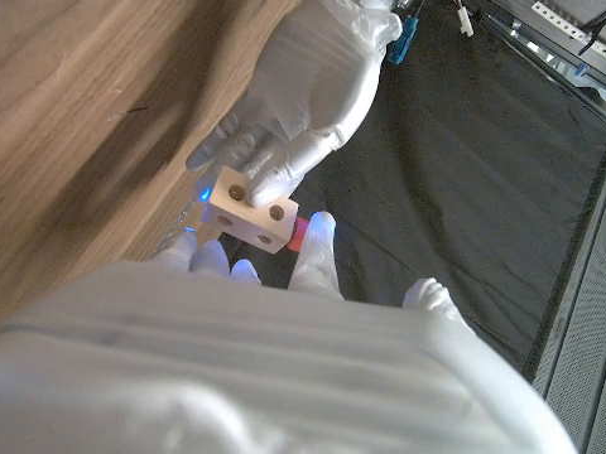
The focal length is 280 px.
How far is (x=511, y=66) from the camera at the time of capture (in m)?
0.947

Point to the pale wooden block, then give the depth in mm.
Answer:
(250, 209), 193 mm

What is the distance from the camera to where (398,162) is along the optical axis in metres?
0.808

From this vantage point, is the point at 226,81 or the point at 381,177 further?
the point at 381,177

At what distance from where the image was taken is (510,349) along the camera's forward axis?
751 mm

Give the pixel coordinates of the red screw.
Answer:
(297,233)

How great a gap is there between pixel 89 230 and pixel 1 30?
5.92 inches

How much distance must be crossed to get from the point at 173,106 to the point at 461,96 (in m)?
0.906

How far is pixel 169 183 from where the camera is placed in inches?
12.37

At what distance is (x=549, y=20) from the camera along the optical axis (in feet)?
5.626

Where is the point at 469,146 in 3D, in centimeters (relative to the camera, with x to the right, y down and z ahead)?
(47.5, -21.3, 86.0)

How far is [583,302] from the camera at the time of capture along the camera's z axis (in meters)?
1.407

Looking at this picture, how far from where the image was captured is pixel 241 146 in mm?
242

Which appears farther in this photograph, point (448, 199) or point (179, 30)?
point (448, 199)

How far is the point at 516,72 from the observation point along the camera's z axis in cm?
94.5

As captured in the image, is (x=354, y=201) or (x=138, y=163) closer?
(x=138, y=163)

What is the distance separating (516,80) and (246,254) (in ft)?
3.179

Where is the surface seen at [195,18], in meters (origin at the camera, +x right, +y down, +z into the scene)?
(-0.086, -0.152, 0.221)

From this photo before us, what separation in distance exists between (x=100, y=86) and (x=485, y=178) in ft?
3.065
